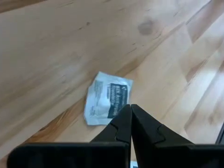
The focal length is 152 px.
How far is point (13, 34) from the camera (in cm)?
11.2
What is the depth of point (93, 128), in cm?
14.4
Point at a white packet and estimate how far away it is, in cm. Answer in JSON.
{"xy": [106, 97], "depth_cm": 15.2}
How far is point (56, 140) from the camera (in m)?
0.124
